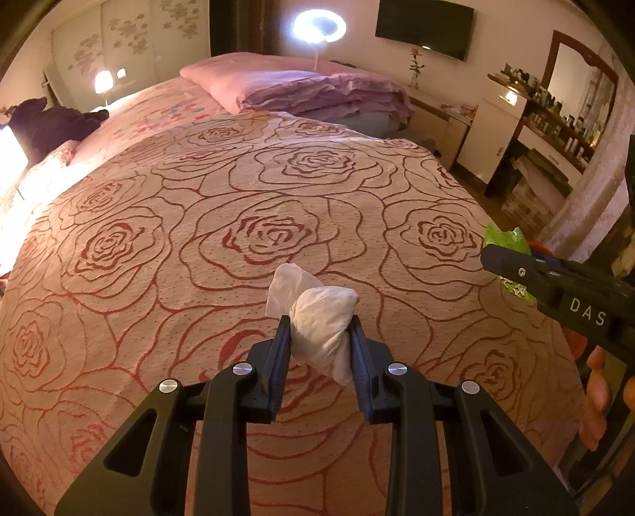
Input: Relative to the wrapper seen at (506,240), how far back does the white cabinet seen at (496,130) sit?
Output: About 0.899 m.
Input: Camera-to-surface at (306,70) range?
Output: About 0.800 m.
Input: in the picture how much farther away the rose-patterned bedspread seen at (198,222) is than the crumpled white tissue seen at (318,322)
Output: About 0.075 m.
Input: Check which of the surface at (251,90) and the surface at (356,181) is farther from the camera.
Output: The surface at (251,90).
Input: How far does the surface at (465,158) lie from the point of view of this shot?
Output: About 1.341 m.
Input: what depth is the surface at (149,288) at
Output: About 0.142 m.
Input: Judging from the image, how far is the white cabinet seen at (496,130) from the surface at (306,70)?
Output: About 1.167 m.
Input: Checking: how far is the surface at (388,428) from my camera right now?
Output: About 0.108 m.
